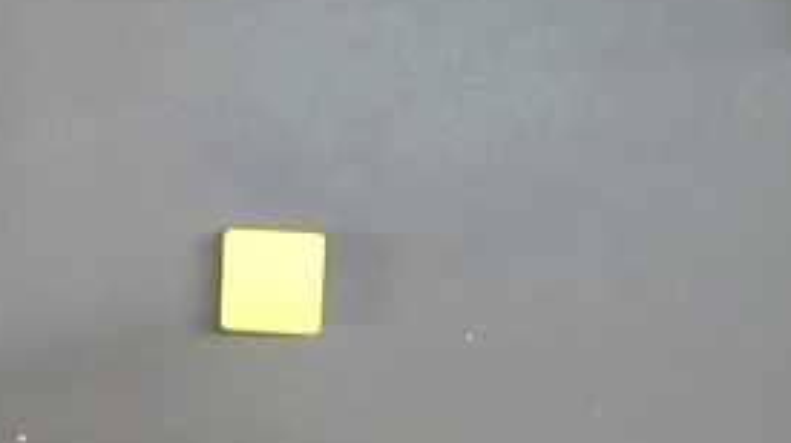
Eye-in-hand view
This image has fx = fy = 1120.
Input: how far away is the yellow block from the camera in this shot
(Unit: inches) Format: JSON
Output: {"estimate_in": 21.6}
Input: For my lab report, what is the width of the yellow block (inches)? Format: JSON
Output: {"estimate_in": 1.9}
